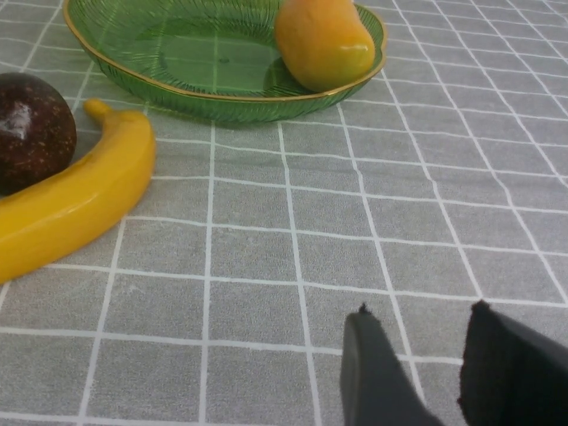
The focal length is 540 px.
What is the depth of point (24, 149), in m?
0.283
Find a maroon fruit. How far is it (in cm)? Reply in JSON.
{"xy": [13, 130], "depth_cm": 28.0}
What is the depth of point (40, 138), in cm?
28.6
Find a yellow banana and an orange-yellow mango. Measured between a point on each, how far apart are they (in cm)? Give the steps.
Yellow banana: pixel (13, 230), depth ≈ 25.1 cm
Orange-yellow mango: pixel (323, 41), depth ≈ 38.6 cm
Gap across the image ≈ 21.8 cm
Depth gap = 38.6 - 25.1 = 13.5 cm
Total distance = √(gap across the image² + depth gap²) = √(21.8² + 13.5²) = 25.6 cm
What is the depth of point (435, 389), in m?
0.242
